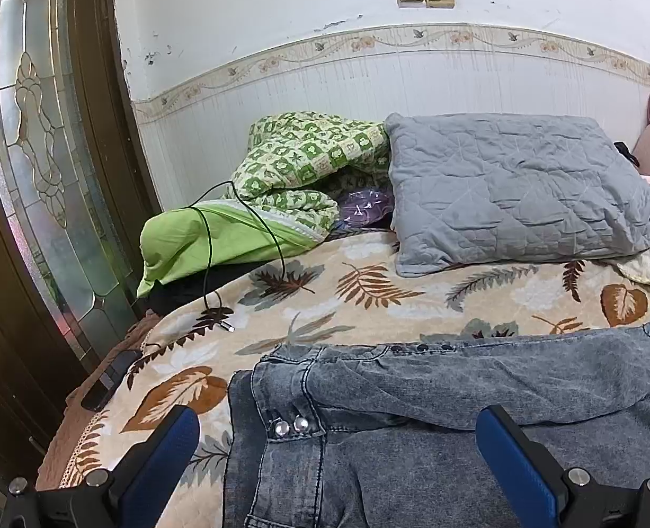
Which one is less deep in the scene, the waist studs at pixel (301, 424) or the pants at pixel (433, 458)?
Answer:
The pants
Which one is less deep in the scene, the pillow at pixel (518, 188) or the point at (118, 162)?
Answer:
The pillow at pixel (518, 188)
Which one is less deep in the scene, the bed at pixel (391, 294) or the point at (254, 503)?
Answer:
The point at (254, 503)
Which one is less deep in the scene, the point at (388, 522) or the point at (573, 117)?
Answer:
The point at (388, 522)
Which one is less deep in the scene, the point at (410, 323) or the point at (526, 255)?
Answer:
The point at (410, 323)
